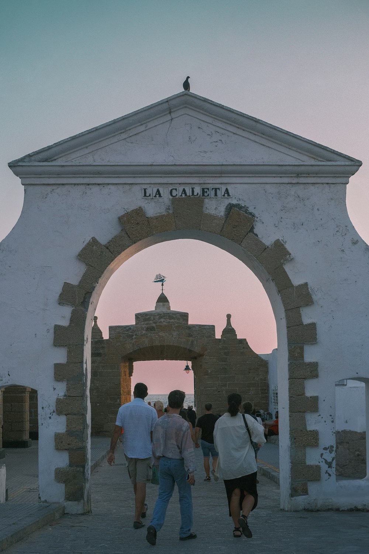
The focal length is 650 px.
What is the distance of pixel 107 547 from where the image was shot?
5832 millimetres

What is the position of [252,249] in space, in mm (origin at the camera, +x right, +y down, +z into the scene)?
(855, -352, 8195)

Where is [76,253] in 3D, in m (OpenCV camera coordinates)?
(-1.35, -0.29, 8.09)

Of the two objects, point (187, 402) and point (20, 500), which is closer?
point (20, 500)

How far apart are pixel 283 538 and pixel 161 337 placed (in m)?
12.5

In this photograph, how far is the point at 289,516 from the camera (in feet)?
24.1

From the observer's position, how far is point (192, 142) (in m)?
8.37

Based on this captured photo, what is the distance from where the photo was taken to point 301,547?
18.9 feet

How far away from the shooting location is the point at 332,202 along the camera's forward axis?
8.32m

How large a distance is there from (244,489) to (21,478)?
21.0 ft

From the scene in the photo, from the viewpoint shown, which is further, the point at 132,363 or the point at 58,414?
the point at 132,363

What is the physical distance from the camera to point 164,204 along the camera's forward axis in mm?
8281

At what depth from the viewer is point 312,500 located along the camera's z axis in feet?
25.3

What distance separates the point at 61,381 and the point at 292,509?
313 cm

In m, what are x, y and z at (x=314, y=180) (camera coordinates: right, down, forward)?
(1.67, -1.24, 8.34)

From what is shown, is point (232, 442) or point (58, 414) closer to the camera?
point (232, 442)

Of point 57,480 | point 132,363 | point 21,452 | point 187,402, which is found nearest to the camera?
point 57,480

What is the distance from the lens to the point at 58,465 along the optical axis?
25.2 ft

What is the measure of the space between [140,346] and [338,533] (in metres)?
12.6

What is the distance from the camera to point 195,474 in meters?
12.0

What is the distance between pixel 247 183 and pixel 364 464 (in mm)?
5777

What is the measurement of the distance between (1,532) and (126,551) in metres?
1.11

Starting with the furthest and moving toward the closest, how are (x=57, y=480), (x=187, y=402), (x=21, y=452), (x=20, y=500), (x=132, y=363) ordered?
1. (x=187, y=402)
2. (x=132, y=363)
3. (x=21, y=452)
4. (x=20, y=500)
5. (x=57, y=480)
